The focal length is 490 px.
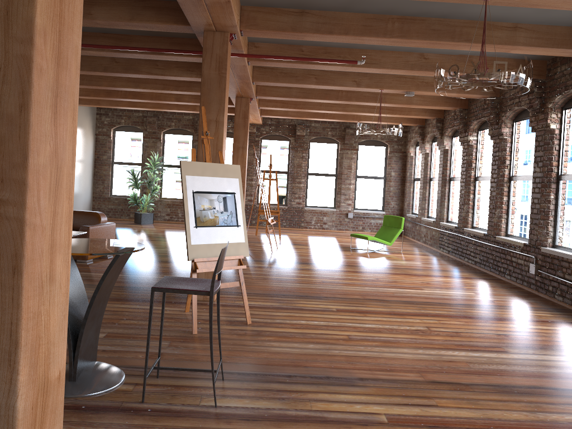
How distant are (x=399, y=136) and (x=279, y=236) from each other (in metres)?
5.37

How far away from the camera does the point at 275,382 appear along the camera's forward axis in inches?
137

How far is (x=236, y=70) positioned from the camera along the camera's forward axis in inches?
299

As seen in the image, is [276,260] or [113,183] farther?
[113,183]

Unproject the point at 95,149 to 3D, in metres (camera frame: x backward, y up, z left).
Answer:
(-14.79, 1.26, 5.70)

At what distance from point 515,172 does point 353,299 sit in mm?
4177

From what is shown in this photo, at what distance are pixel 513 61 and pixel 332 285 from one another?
398 cm

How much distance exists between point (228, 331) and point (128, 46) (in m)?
3.97

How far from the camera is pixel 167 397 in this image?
10.3 ft

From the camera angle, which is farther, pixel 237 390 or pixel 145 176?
pixel 145 176

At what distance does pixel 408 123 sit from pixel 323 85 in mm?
5134

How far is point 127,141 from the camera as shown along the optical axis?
15.0 m

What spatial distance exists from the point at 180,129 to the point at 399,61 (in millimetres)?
9206

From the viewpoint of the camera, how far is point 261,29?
563 centimetres

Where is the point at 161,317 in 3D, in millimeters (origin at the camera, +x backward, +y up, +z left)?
(-3426, -868, 860)

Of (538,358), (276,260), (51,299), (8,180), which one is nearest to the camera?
(8,180)

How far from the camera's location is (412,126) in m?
14.3

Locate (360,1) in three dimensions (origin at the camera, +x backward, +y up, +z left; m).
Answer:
(-5.29, 2.04, -0.79)

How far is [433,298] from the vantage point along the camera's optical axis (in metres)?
6.52

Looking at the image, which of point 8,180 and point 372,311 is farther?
point 372,311

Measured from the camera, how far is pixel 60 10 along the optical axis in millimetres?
1378

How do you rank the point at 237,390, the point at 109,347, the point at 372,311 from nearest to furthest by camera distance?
1. the point at 237,390
2. the point at 109,347
3. the point at 372,311

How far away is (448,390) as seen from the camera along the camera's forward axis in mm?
3516
